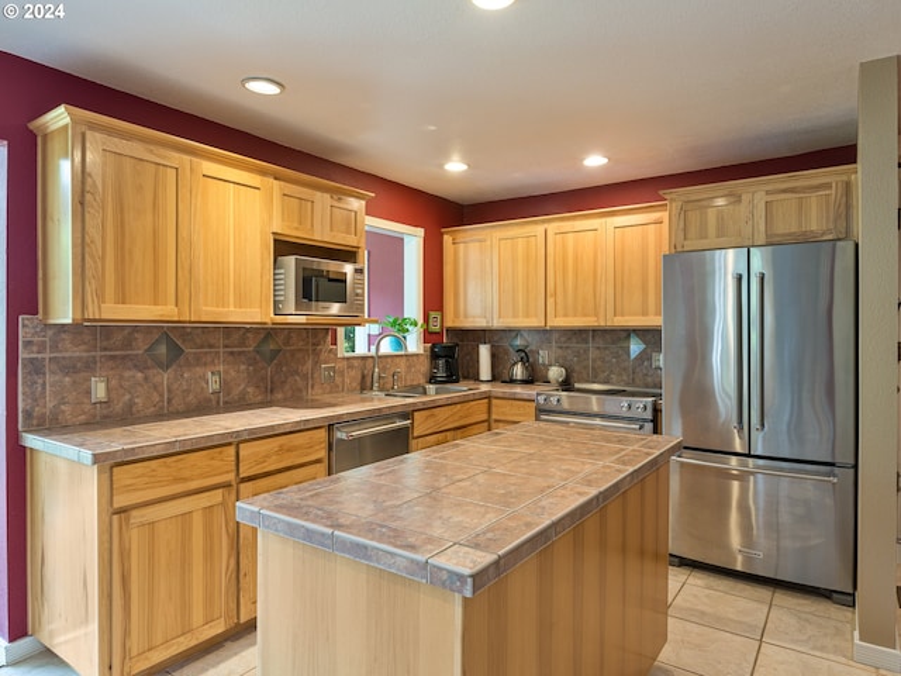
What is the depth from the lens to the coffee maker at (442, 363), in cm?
468.8
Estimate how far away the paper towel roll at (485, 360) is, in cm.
488.3
